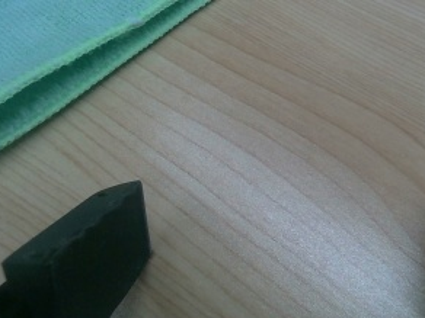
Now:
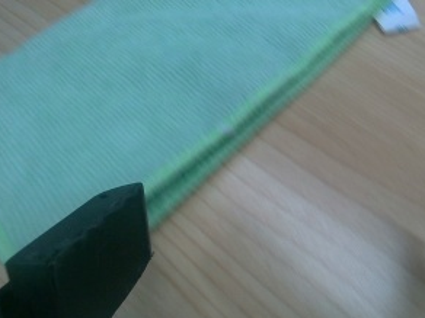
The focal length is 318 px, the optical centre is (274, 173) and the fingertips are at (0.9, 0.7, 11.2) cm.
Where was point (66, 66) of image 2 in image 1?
out of view
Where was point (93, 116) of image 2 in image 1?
out of view
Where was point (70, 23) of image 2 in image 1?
out of view
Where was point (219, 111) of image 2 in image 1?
[128, 7]
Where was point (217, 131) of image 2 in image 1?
[125, 23]
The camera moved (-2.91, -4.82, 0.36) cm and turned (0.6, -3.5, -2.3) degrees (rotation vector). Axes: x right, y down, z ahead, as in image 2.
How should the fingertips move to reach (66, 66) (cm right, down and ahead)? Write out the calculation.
In image 1: out of view, so can't triangulate
Estimated depth ≈ 15.9 cm
Right of the camera ≈ -10.5 cm
Down from the camera ≈ -5.5 cm
Offset = (right, down, depth) - fingertips = (-10.5, -5.5, 15.9) - (0.9, 0.7, 11.2) = (-11.4, -6.2, 4.7) cm
Would closing now pinch that exact spot? no
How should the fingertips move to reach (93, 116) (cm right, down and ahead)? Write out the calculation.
In image 1: out of view, so can't triangulate
Estimated depth ≈ 14.5 cm
Right of the camera = (x - centre x) × depth / focal length = (93 - 274) × 14.5 / 318 = -8.3 cm
Down from the camera = (y - centre y) × depth / focal length = (116 - 173) × 14.5 / 318 = -2.6 cm
Offset = (right, down, depth) - fingertips = (-8.3, -2.6, 14.5) - (0.9, 0.7, 11.2) = (-9.2, -3.3, 3.3) cm
Would closing now pinch that exact spot? no
